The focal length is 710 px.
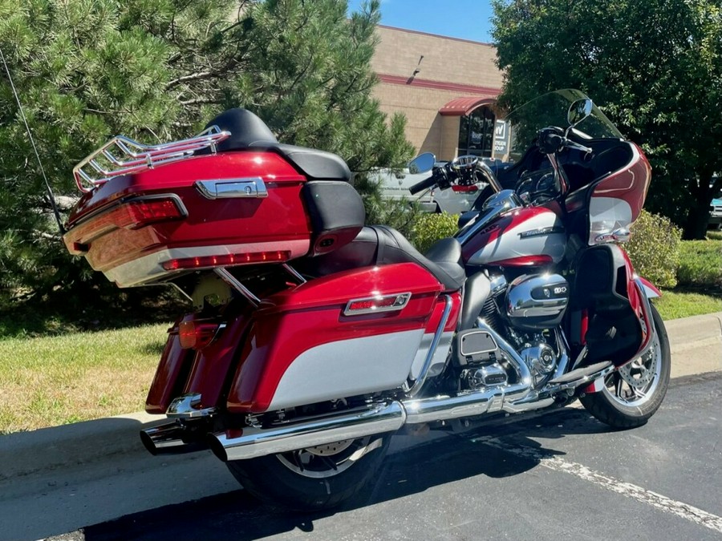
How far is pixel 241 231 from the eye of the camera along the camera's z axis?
2.65 m

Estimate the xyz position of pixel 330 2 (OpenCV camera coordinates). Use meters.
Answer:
(-0.31, -2.67, 7.08)

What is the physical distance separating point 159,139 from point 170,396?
144 inches

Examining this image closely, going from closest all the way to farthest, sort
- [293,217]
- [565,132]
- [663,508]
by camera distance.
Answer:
[293,217]
[663,508]
[565,132]

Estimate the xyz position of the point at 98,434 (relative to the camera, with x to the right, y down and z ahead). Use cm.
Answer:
(-142, 88, 384)

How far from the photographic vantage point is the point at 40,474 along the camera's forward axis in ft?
11.9

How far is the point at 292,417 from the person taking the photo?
114 inches

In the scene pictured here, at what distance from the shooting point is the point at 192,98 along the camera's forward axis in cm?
743

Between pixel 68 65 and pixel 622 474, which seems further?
pixel 68 65

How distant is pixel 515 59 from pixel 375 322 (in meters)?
12.2

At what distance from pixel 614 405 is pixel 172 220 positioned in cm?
292

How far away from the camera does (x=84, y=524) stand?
10.4ft

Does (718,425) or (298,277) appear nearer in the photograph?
(298,277)

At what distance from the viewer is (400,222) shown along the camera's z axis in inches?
303

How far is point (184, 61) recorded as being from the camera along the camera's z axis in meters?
7.20

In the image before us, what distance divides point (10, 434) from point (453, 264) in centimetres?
250

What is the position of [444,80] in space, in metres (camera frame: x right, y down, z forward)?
(3.12, -7.08, 26.52)

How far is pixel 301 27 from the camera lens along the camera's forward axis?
6.68 m

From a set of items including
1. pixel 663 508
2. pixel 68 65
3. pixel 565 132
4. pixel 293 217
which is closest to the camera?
pixel 293 217

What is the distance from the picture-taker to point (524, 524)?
3156mm

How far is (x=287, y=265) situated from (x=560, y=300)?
1621 mm

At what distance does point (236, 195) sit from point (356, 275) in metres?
0.64

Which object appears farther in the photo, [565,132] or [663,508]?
[565,132]
